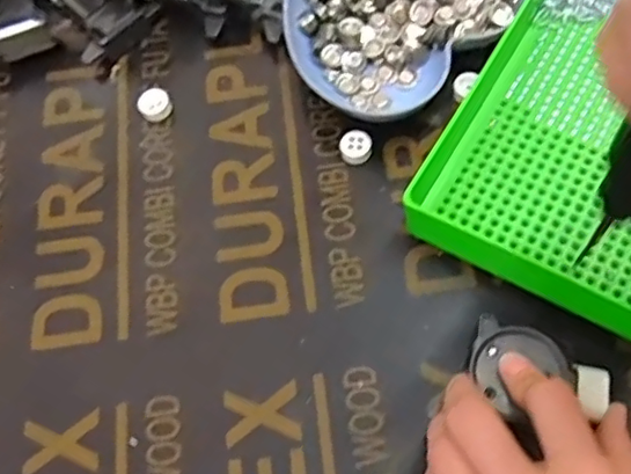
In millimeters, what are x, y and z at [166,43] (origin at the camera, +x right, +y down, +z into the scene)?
(-91, -119, 434)

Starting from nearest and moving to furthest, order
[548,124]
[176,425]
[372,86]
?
[176,425] → [548,124] → [372,86]

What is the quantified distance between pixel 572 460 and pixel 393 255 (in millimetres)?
146

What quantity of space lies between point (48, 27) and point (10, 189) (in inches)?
4.13

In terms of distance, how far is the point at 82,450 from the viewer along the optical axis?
1.068 ft

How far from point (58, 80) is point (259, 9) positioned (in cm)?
13.1

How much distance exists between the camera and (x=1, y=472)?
1.073ft

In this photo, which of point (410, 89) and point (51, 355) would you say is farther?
point (410, 89)

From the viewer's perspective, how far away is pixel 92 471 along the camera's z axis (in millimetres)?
320

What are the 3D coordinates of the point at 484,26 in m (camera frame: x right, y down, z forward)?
(0.100, -0.122, 0.387)

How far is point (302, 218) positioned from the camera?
0.367m

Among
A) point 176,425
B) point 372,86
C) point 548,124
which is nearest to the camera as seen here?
point 176,425

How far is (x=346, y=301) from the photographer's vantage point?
34.3cm

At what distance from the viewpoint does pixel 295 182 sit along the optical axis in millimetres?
378

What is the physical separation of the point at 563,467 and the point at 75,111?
0.338 meters

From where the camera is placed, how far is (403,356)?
326 millimetres

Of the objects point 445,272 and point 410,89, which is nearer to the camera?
point 445,272

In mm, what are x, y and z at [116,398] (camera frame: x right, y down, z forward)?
(-97, 81, 335)

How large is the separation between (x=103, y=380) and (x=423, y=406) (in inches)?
6.32

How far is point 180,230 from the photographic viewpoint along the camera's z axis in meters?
0.373

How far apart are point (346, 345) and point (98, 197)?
0.547ft

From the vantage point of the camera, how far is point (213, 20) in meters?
0.424

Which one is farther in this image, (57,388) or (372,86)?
(372,86)
